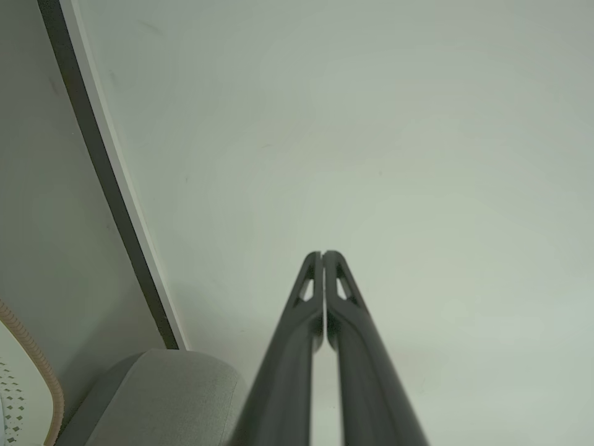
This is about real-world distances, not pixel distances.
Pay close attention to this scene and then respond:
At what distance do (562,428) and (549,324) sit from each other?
0.70 m

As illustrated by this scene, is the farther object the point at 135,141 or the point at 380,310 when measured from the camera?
the point at 380,310

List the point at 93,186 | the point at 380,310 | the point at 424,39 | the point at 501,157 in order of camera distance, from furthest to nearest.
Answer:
1. the point at 380,310
2. the point at 93,186
3. the point at 501,157
4. the point at 424,39

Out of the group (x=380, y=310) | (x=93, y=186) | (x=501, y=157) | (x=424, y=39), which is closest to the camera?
(x=424, y=39)

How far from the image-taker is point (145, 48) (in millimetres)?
552

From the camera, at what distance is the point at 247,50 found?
53.7 centimetres

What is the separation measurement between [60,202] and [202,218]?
0.27m

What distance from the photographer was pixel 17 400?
399 millimetres

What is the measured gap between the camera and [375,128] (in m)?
0.58

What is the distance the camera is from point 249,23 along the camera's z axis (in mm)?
516

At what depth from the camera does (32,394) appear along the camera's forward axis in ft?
1.30

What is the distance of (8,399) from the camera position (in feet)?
1.31

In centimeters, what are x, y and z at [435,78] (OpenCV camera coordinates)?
(24.9, -25.9, 53.0)

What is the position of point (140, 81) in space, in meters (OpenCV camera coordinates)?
(-0.291, -0.264, 0.581)

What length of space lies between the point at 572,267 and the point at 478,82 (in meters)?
0.54

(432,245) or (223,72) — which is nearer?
(223,72)

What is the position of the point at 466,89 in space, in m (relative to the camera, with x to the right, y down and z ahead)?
(0.311, -0.245, 0.532)

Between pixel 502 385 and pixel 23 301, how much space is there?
1.31 meters

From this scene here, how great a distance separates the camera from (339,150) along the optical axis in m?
0.61

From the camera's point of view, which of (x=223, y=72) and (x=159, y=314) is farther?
(x=159, y=314)

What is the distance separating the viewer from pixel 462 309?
0.79 m

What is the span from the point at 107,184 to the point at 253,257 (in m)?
0.36

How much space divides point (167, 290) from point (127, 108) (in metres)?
0.48
